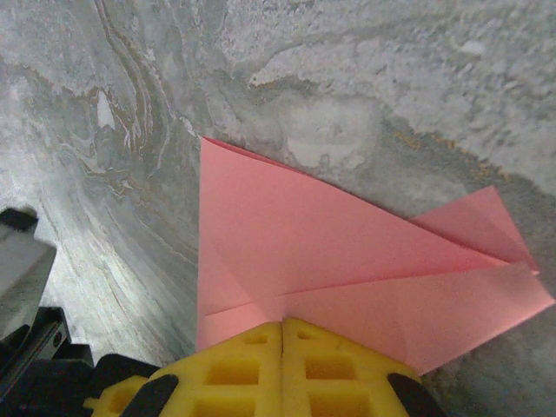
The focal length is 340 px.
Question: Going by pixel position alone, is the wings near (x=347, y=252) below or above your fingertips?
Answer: above

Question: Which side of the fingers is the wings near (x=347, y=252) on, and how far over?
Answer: 1.4 centimeters right

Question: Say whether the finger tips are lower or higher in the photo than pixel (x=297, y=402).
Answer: higher

